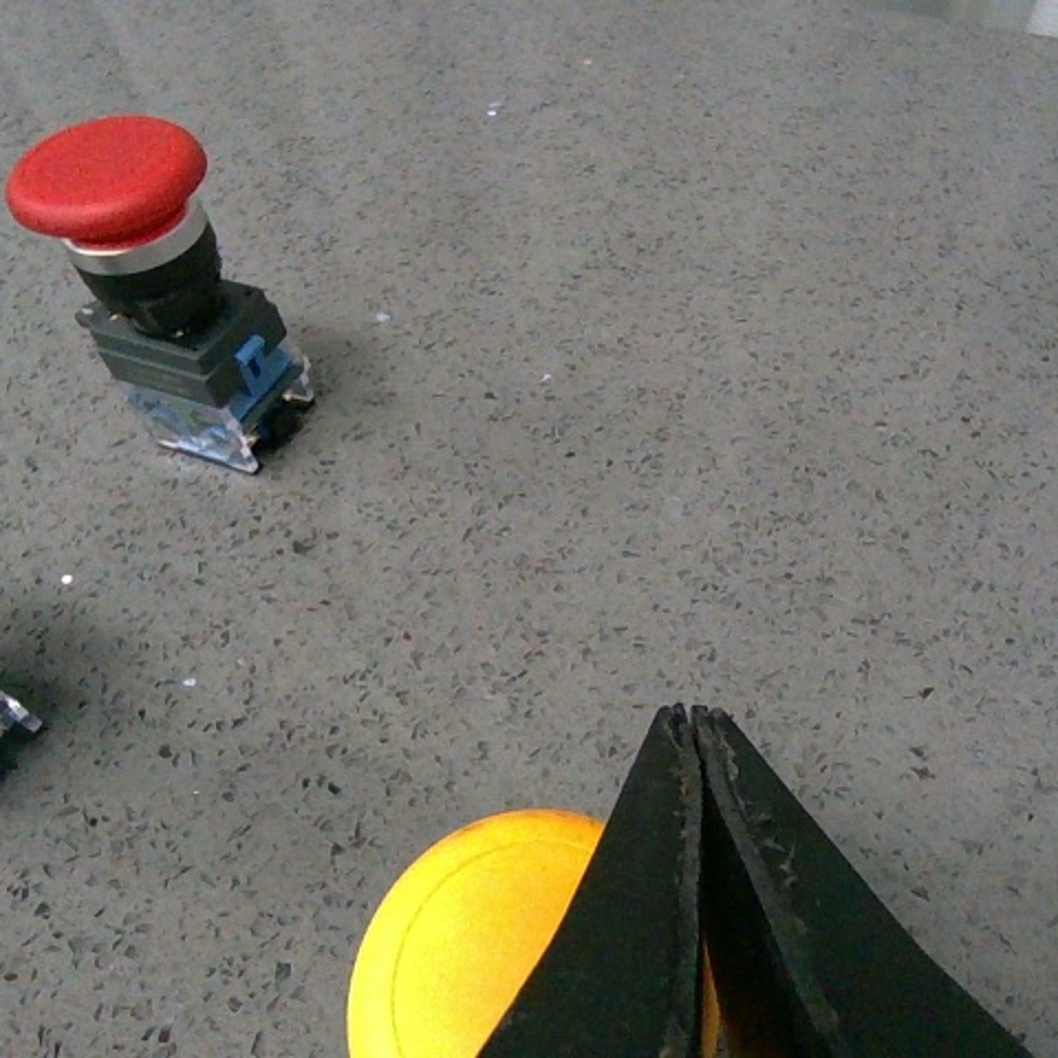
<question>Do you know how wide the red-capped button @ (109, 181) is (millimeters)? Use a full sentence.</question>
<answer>For the red-capped button @ (109, 181), the width is 36 mm.</answer>
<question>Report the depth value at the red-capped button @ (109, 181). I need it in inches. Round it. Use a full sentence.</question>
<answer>The red-capped button @ (109, 181) has a depth from the camera of 7 in.</answer>
